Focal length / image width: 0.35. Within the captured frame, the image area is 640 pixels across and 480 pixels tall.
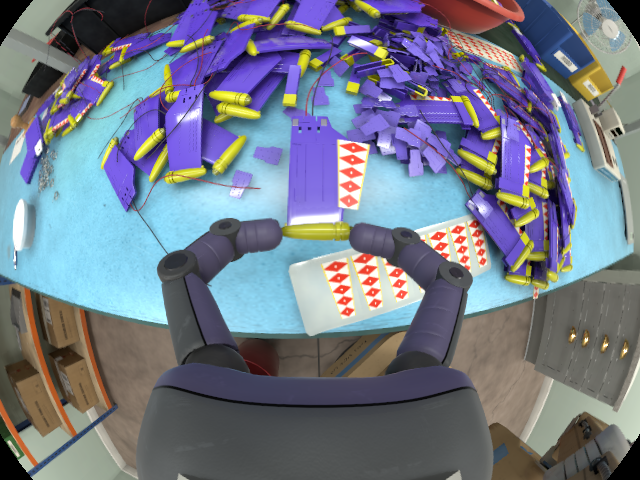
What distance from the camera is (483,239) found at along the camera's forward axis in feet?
0.567

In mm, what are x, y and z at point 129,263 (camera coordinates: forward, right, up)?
(159, -180, -22)

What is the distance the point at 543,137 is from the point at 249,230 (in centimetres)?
35.8

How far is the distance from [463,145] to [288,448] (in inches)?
8.83

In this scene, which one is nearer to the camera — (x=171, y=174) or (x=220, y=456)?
(x=220, y=456)

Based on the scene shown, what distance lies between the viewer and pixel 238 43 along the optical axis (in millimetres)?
142

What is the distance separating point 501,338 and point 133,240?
1.588m

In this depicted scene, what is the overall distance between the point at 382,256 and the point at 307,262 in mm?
66

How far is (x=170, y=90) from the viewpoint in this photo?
15.0cm

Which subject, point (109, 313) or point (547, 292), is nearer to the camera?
point (109, 313)

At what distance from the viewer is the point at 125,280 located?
0.158 meters

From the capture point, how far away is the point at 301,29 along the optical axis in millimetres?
161

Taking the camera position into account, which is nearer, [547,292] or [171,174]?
[171,174]

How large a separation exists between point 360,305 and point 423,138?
0.144 m

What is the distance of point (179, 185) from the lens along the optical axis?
0.540ft

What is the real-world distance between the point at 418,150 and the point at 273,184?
0.120 m

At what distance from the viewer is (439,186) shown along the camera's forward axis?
6.84 inches

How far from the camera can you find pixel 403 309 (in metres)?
0.167

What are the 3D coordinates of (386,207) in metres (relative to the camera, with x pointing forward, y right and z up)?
(0.170, 0.052, 0.025)

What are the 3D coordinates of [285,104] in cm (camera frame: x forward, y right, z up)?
(16.2, -2.8, 11.2)

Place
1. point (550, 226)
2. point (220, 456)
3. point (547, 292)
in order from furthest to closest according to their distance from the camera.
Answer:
1. point (547, 292)
2. point (550, 226)
3. point (220, 456)

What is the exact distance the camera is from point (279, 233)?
115 mm

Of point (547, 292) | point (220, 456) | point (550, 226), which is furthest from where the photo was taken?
point (547, 292)
